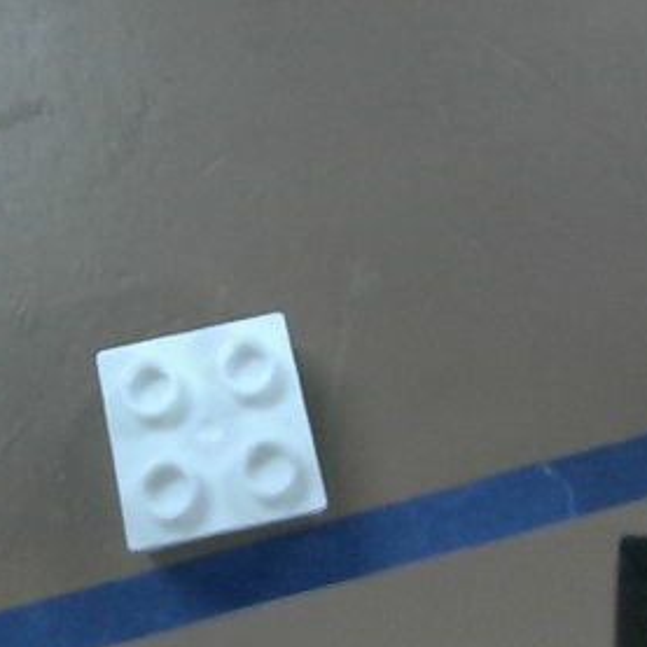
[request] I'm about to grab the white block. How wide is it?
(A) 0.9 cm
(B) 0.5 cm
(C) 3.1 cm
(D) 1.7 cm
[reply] (C) 3.1 cm
